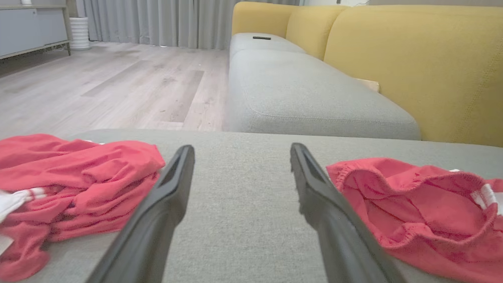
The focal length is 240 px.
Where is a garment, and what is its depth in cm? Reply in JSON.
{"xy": [430, 219], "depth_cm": 24.8}
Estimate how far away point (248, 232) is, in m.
0.258
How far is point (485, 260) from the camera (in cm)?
21.7
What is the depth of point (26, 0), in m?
2.329
